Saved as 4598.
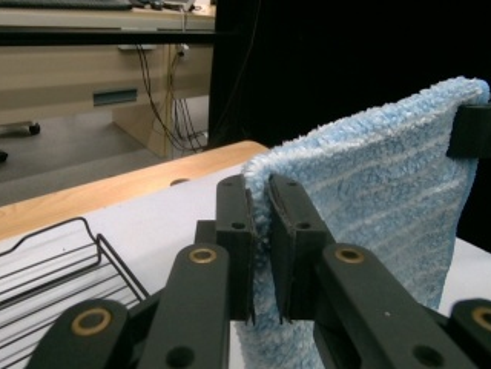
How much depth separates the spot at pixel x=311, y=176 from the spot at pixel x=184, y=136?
1821 millimetres

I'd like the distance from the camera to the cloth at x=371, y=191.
135 millimetres

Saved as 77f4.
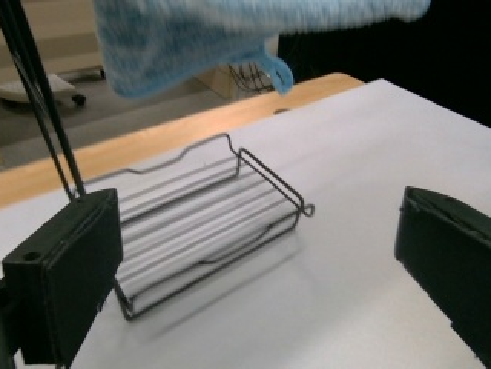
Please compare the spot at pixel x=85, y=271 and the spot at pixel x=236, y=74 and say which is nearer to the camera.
The spot at pixel x=85, y=271

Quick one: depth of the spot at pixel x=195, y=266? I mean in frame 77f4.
325 millimetres

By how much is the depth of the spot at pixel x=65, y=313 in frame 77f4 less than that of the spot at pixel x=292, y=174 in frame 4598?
49 millimetres

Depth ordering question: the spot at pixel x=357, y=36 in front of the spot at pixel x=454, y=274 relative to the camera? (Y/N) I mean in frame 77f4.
N

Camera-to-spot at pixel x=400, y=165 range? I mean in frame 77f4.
486 millimetres

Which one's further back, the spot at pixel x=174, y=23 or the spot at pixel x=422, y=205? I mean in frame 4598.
The spot at pixel x=174, y=23

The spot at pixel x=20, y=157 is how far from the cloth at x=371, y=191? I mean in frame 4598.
1903 millimetres

